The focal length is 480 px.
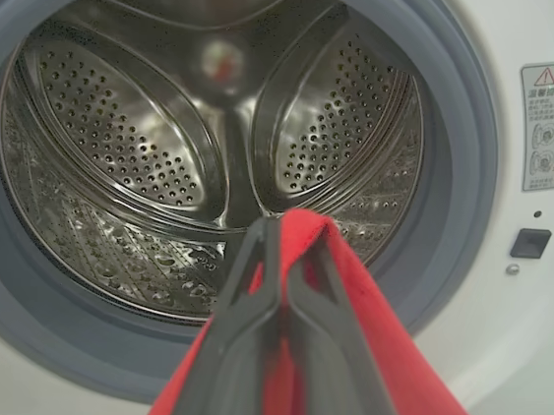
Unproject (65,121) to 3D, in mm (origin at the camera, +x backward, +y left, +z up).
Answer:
(-660, 285, 116)

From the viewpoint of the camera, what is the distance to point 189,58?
0.62m

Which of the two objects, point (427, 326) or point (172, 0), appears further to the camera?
point (172, 0)

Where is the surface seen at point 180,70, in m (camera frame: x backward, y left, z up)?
(-0.627, 0.125, 0.177)

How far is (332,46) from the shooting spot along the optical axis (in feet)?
2.07

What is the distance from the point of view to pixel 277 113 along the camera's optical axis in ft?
2.21

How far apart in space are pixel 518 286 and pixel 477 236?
6.4cm

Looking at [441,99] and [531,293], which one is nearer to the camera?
[441,99]

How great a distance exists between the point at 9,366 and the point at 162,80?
401 millimetres

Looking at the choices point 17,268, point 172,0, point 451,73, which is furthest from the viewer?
point 172,0

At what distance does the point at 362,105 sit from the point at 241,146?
181 millimetres

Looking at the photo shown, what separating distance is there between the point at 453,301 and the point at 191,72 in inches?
17.44

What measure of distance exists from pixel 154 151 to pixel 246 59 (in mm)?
186

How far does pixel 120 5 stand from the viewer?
569 mm

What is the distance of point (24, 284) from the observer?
340 millimetres

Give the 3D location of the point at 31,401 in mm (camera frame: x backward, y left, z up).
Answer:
(-363, 182, -145)

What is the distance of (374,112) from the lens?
68.9cm

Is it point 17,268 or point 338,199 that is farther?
point 338,199

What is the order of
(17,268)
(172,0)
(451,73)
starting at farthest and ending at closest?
1. (172,0)
2. (17,268)
3. (451,73)

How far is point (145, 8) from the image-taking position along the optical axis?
23.03 inches

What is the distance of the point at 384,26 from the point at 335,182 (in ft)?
1.61

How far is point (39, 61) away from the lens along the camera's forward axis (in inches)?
24.26

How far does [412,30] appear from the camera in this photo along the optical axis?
240mm
